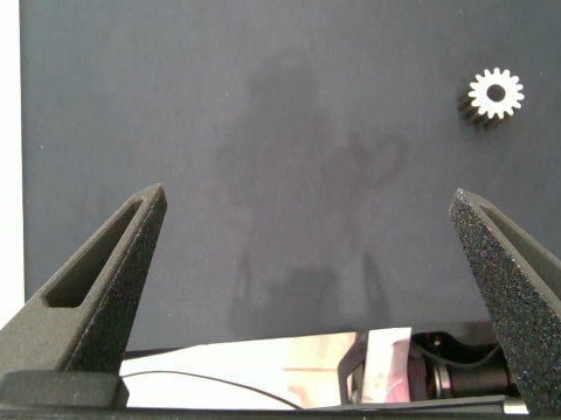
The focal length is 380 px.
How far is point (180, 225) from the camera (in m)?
0.335
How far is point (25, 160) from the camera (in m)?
0.351
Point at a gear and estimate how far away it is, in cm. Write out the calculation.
Position in the image: (489, 103)
Opposite edges: (471, 83), (513, 113)
Apparent size = sqrt((513 - 471)**2 + (113 - 83)**2) = 52 px
Real size ~ 4.0 cm
Distance from the camera = focal length * real size / apparent size = 380 * 4.0 / 52 = 29.2 cm
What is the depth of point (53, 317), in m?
0.072
